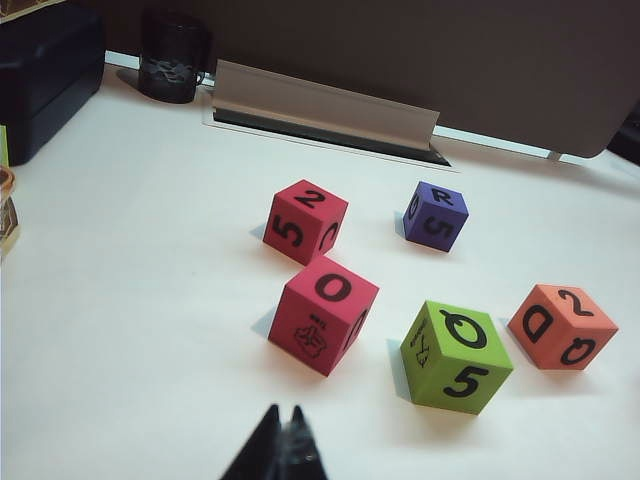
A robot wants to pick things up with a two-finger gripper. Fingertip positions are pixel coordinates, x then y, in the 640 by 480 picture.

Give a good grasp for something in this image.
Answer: [[513, 297], [606, 366]]

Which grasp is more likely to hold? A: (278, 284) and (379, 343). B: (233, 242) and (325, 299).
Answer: A

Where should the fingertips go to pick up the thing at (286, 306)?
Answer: [[259, 311], [379, 323]]

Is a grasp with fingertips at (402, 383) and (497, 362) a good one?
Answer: Yes

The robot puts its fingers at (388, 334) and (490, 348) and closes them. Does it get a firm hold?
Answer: Yes

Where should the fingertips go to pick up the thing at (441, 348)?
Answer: [[394, 334], [507, 399]]

